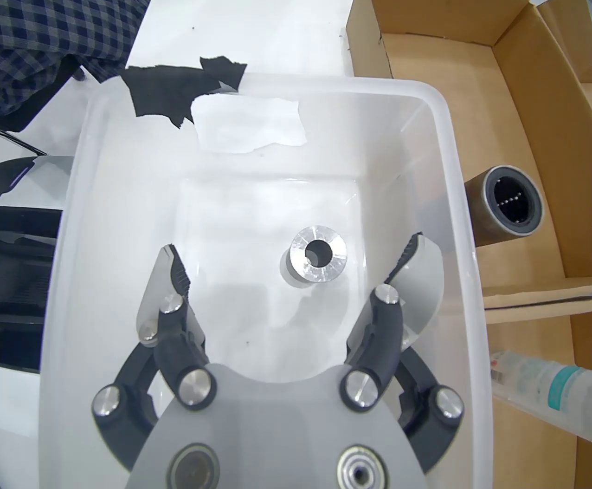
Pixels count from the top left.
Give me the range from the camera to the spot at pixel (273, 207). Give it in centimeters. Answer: 20.3 centimeters.
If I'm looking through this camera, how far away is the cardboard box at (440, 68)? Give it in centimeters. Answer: 24.6 centimeters.
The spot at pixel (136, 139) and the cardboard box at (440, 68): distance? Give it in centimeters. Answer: 32.8 centimeters.
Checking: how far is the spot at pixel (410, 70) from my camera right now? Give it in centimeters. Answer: 24.1 centimeters.
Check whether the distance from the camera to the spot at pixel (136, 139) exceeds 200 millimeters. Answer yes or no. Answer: No.
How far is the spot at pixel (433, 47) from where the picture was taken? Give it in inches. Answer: 9.9 inches.
